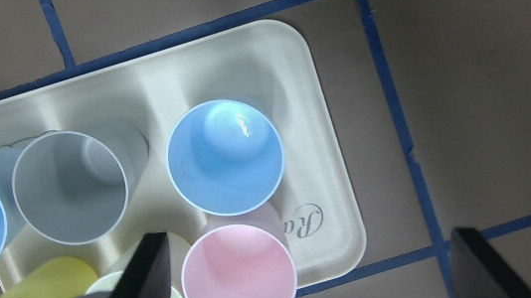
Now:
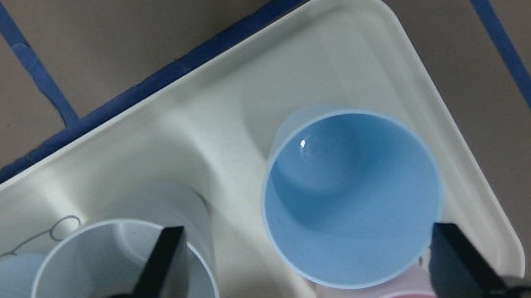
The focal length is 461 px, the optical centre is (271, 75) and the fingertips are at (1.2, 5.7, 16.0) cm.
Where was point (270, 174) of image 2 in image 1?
[180, 130]
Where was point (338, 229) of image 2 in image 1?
[224, 181]
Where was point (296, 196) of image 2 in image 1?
[209, 154]
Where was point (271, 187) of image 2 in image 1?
[187, 140]
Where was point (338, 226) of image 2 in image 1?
[225, 179]
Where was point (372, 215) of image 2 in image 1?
[250, 178]
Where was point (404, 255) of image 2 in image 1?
[253, 202]
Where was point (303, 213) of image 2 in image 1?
[207, 164]
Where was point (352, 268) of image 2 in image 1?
[220, 203]
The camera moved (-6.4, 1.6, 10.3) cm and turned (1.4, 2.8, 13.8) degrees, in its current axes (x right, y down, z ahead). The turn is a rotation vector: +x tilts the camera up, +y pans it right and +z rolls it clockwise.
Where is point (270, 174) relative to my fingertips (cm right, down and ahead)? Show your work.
In image 1: (180, 130)
Lens distortion: small
Without the rotation = (180, 130) rotated by (-1.4, -2.8, -13.8) degrees = (174, 165)
Shift in x = 174 - 270 = -96 px
Pixels from centre = 174 - 271 = -97 px
Depth = (focal length × move right - pixels from centre × move ahead) / shift = (461 × (-6.4) - (-97) × 10.3) / (-96) = (-2950.4 - (-999.1)) / (-96) = -1951.3 / (-96) = 20.3 cm
Right of the camera = (x - centre x) × depth / focal length = (270 - 271) × 20.3 / 461 = 0.0 cm
Down from the camera = (y - centre y) × depth / focal length = (174 - 75) × 20.3 / 461 = 4.4 cm
From the fingertips = (right, down, depth) - fingertips = (0.0, 4.4, 20.3) - (1.2, 5.7, 16.0) = (-1.2, -1.3, 4.3) cm
Would the fingertips close on that exact spot? no
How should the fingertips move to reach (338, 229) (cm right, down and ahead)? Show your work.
In image 1: (224, 181)
Lens distortion: small
Without the rotation = (224, 181) rotated by (-1.4, -2.8, -13.8) degrees = (229, 204)
Shift in x = 229 - 338 = -109 px
Pixels from centre = 229 - 271 = -42 px
Depth = (focal length × move right - pixels from centre × move ahead) / shift = (461 × (-6.4) - (-42) × 10.3) / (-109) = (-2950.4 - (-432.6)) / (-109) = -2517.8 / (-109) = 23.1 cm
Right of the camera = (x - centre x) × depth / focal length = (338 - 271) × 23.1 / 461 = 3.4 cm
Down from the camera = (y - centre y) × depth / focal length = (229 - 75) × 23.1 / 461 = 7.7 cm
From the fingertips = (right, down, depth) - fingertips = (3.4, 7.7, 23.1) - (1.2, 5.7, 16.0) = (2.2, 2.0, 7.1) cm
Would the fingertips close on that exact spot? no
